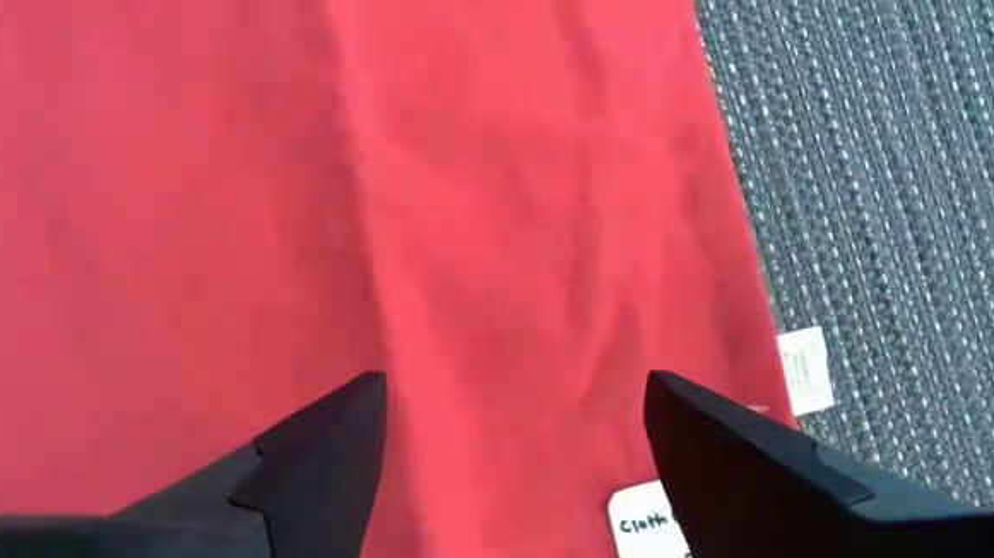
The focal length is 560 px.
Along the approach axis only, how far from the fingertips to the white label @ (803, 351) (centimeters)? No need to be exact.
7 centimeters or so.
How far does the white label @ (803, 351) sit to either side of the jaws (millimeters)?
Something like 93 millimeters to the right.
